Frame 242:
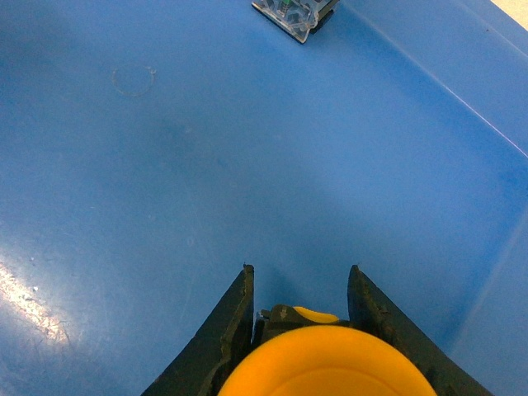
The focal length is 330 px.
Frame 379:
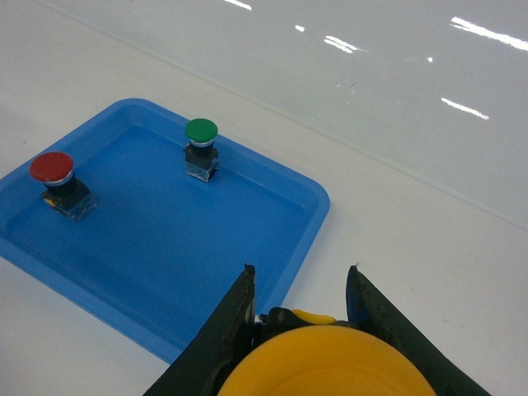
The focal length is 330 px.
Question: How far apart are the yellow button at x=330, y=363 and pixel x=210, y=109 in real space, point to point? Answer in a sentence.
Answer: The segment joining the yellow button at x=330, y=363 and pixel x=210, y=109 has a length of 51.4 centimeters.

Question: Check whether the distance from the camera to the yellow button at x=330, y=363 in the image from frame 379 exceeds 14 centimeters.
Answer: No

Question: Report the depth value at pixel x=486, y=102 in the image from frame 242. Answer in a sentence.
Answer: Along the camera's viewing axis, pixel x=486, y=102 in the image from frame 242 is 15.7 centimeters out.

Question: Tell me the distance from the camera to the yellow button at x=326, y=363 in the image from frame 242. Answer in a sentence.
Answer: The depth of the yellow button at x=326, y=363 in the image from frame 242 is 6.3 centimeters.

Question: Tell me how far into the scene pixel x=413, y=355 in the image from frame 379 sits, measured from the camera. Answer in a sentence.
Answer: Pixel x=413, y=355 in the image from frame 379 has a depth from the camera of 6.6 centimeters.

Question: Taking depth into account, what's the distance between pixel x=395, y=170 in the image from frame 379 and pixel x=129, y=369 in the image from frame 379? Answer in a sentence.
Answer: The actual distance between pixel x=395, y=170 in the image from frame 379 and pixel x=129, y=369 in the image from frame 379 is close to 44.4 centimeters.

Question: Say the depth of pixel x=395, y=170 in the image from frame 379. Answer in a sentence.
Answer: The distance from the camera to pixel x=395, y=170 in the image from frame 379 is 51.8 centimeters.

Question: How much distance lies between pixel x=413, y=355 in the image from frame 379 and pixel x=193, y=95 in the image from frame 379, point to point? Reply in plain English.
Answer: Straight-line distance, pixel x=413, y=355 in the image from frame 379 to pixel x=193, y=95 in the image from frame 379: 54.7 centimeters.

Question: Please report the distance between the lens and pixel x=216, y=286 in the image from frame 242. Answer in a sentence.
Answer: The distance from the camera to pixel x=216, y=286 in the image from frame 242 is 12.0 centimeters.

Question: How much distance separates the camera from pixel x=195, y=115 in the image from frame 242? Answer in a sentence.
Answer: The estimated depth of pixel x=195, y=115 in the image from frame 242 from the camera is 13.6 centimeters.

